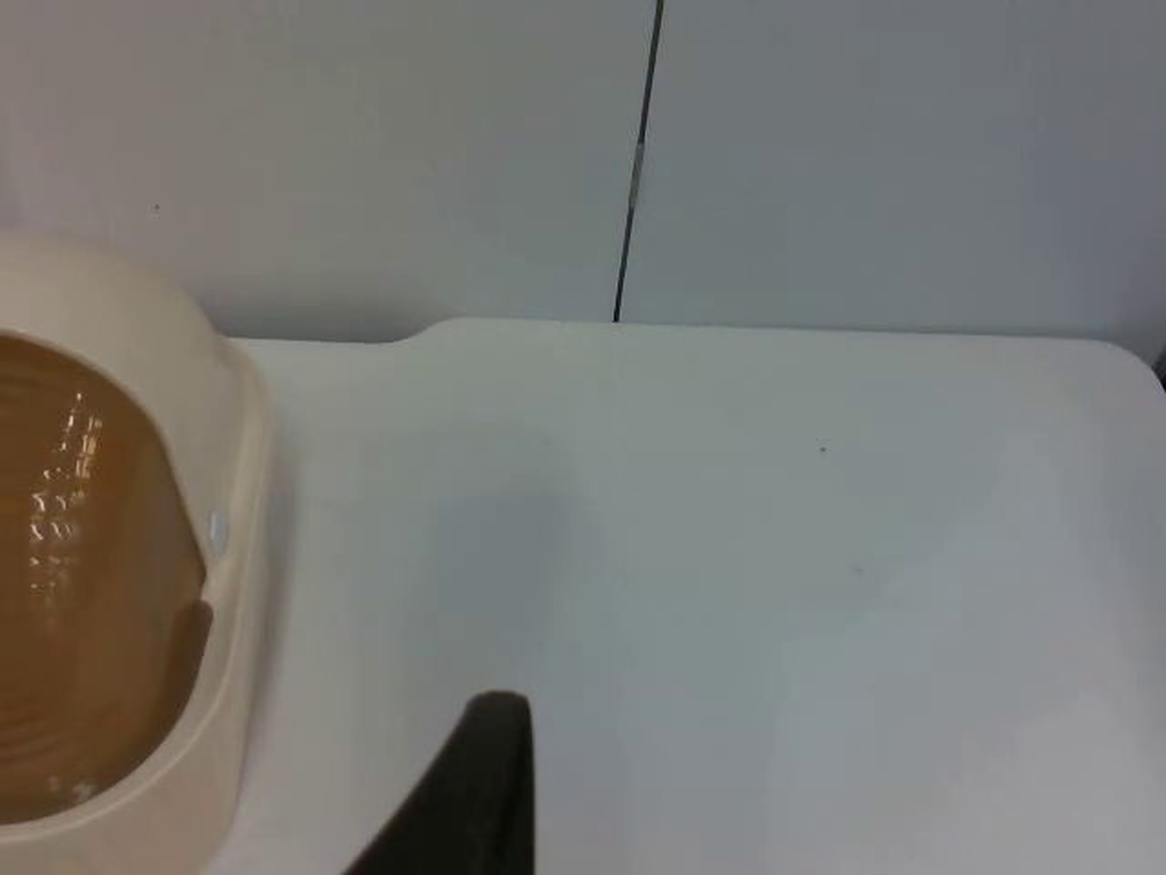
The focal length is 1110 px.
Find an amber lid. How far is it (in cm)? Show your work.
Pixel: (102, 615)
Edge pixels: (105, 380), (105, 788)
Apparent size = 788 − 380 = 408 px
Physical size ≈ 14.1 cm
Distance = focal length × physical size / apparent size = 1110 × 14.1 / 408 = 38.4 cm
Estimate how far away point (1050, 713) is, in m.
0.583
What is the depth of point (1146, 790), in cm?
55.8
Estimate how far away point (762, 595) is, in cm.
61.7
